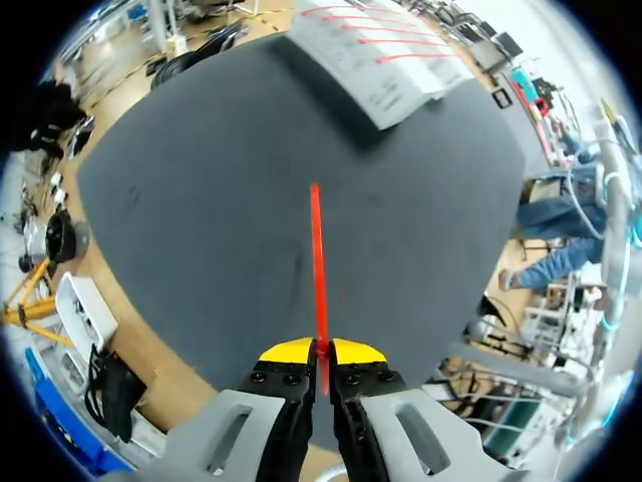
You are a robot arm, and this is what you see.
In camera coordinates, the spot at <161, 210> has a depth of 191mm.
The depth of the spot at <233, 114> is 218mm.
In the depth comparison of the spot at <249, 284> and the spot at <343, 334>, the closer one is the spot at <249, 284>.
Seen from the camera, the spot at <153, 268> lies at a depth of 188mm.
